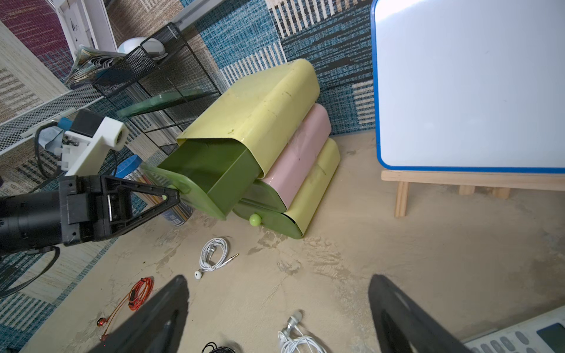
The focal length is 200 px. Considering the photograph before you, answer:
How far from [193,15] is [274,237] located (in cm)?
52.5

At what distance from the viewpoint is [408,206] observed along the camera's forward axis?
0.333 meters

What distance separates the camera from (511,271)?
0.231 m

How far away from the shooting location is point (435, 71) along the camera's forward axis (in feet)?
0.750

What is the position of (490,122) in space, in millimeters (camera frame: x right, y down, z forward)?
(233, -53, 218)

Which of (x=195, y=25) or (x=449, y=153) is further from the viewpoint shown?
(x=195, y=25)

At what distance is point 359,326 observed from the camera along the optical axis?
0.841ft

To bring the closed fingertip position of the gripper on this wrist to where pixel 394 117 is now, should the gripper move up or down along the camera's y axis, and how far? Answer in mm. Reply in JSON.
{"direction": "up", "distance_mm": 124}

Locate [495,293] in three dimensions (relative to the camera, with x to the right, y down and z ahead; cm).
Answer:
(24.6, 12.6, 22.5)

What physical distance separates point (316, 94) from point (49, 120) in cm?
74.4

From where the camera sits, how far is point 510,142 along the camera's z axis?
21.5 cm

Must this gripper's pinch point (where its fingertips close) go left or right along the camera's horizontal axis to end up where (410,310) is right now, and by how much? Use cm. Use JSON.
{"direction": "right", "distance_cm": 4.6}

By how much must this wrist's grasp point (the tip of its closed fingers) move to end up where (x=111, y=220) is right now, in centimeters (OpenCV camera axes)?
(-19.1, -0.2, 13.0)

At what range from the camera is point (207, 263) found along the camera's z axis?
432mm

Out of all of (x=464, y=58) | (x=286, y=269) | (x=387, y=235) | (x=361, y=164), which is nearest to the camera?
(x=464, y=58)

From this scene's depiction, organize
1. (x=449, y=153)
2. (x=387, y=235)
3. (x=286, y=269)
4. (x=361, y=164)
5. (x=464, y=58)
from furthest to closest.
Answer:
1. (x=361, y=164)
2. (x=286, y=269)
3. (x=387, y=235)
4. (x=449, y=153)
5. (x=464, y=58)

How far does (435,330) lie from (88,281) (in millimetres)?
844

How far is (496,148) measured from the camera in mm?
222

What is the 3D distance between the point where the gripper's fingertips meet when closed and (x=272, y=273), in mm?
287

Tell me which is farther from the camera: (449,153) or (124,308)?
(124,308)

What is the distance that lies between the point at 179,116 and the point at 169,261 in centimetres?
53.7

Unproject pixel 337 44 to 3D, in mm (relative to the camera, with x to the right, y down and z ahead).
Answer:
(130, -273, 445)

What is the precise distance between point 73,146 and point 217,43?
1.417 feet

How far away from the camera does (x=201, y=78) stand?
2.075ft

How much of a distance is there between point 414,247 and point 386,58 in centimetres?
24.8

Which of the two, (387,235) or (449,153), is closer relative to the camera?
(449,153)

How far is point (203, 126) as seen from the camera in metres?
0.324
